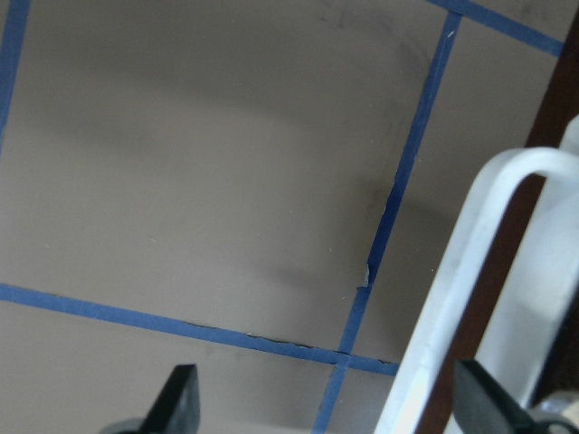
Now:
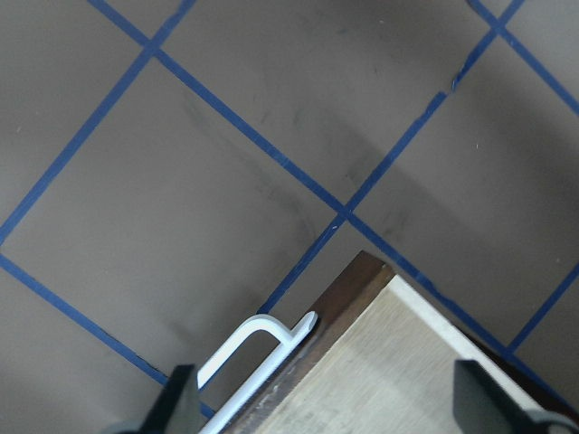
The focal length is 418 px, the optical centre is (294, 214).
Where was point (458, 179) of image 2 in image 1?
out of view
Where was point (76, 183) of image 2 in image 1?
[45, 123]
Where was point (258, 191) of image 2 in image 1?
[321, 22]
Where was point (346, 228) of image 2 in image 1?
[466, 28]
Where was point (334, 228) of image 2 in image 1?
[450, 35]
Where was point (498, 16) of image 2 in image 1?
out of view
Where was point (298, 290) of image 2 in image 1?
[431, 150]
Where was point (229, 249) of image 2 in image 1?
[314, 130]
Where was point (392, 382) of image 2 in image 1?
out of view
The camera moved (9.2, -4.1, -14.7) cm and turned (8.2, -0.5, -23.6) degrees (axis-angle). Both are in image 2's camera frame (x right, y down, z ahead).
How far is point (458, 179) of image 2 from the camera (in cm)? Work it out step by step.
Same point in image 1: out of view, so can't triangulate
Depth ≈ 43.2 cm
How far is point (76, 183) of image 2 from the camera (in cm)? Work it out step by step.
Same point in image 1: (45, 123)
Lens distortion: small
With the camera's turn undone = (45, 123) rotated by (-8.2, 0.5, 23.6) degrees = (102, 96)
Parallax in y = 96 - 183 = -87 px
Pixels from centre = 96 - 214 = -118 px
Depth = (focal length * move down - pixels from centre * move ahead) / parallax = (418 * (-4.1) - (-118) * (-14.7)) / (-87) = (-1713.8 - 1734.6) / (-87) = -3448.4 / (-87) = 39.6 cm
